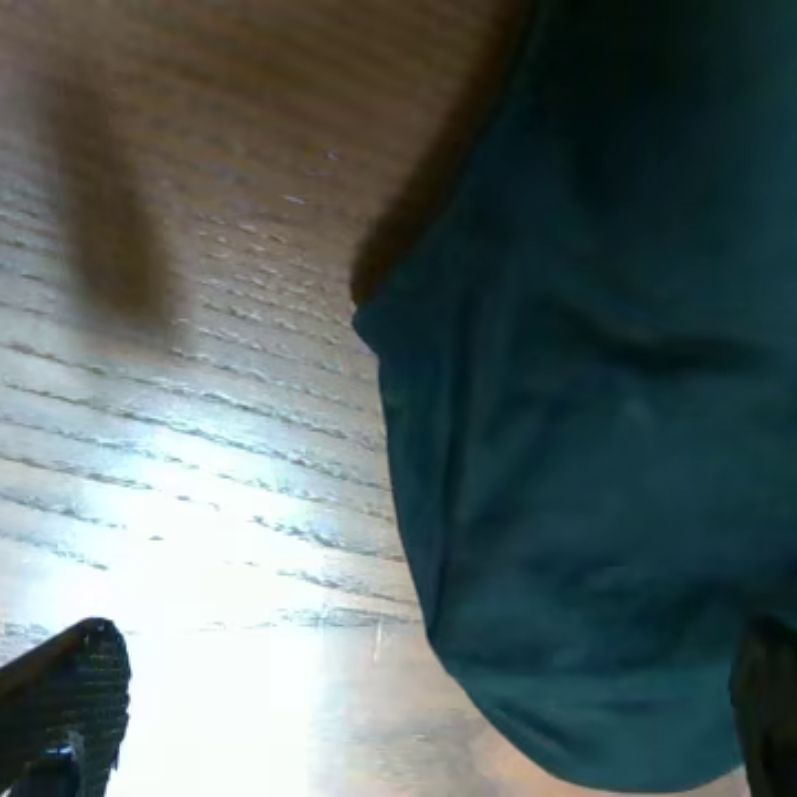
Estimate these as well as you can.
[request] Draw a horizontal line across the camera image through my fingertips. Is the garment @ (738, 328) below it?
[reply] No.
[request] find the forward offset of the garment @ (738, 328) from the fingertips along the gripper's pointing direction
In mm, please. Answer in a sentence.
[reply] For the fingertips to be even with the garment @ (738, 328), the arm must advance 84 mm.
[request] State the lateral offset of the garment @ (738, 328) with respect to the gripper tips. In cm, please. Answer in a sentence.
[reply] I need to move sideways to line up with the garment @ (738, 328), and the move is 7.4 cm to the right.
